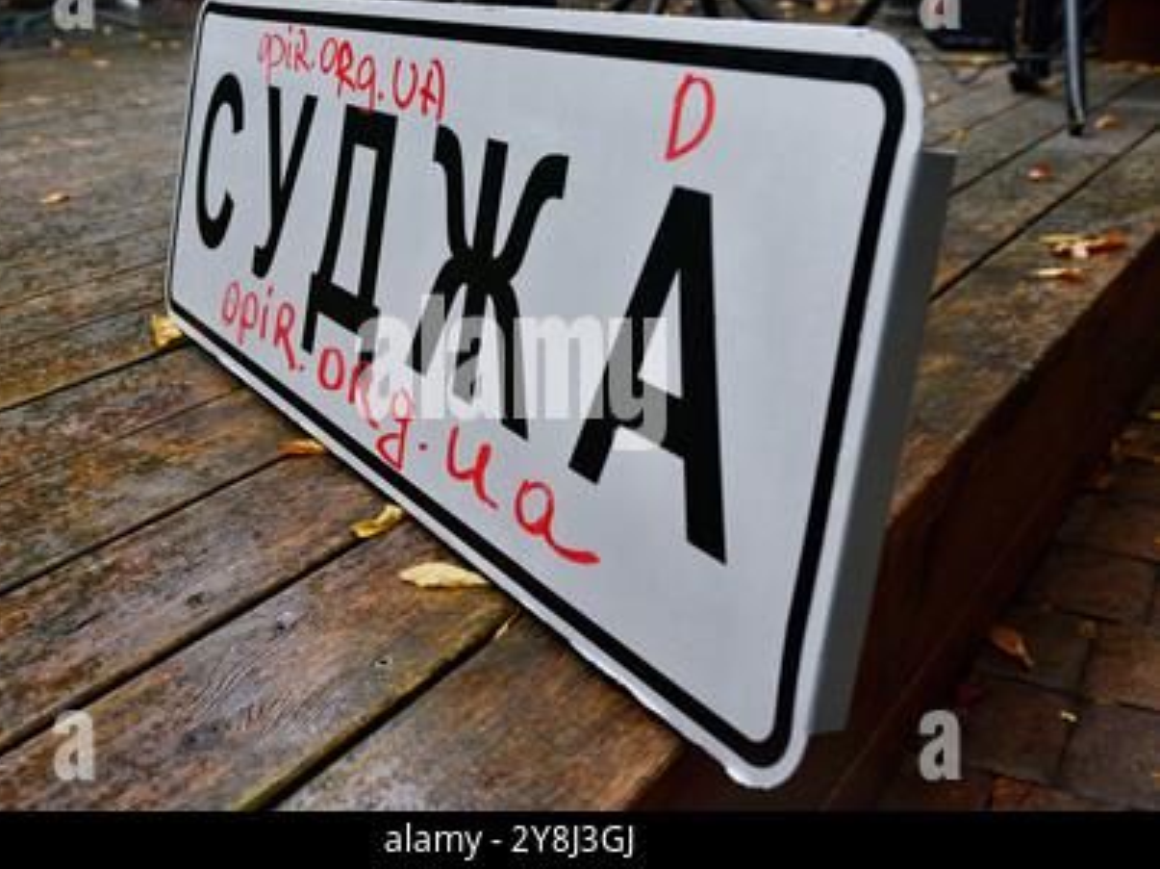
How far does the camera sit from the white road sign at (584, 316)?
approx. 146 cm
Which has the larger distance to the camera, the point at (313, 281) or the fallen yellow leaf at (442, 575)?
the point at (313, 281)
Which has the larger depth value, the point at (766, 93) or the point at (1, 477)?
the point at (1, 477)
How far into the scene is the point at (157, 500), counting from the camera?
approx. 174 cm
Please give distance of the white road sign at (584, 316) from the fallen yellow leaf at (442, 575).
approx. 26 cm
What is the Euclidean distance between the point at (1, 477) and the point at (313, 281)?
approx. 34 cm
